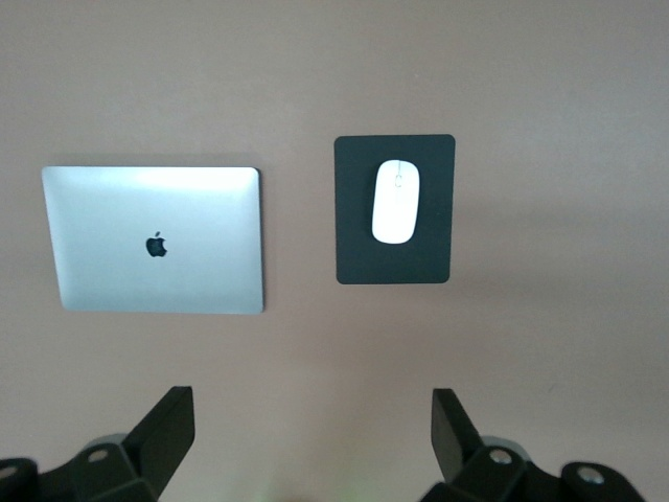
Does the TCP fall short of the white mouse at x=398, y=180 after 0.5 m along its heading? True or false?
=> False.
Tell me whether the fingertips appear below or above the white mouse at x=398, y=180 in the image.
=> In the image, the fingertips are below the white mouse at x=398, y=180.
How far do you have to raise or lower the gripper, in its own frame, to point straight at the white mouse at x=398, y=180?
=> Shift 0.128 m up.
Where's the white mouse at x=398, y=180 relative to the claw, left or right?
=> Easy: right.
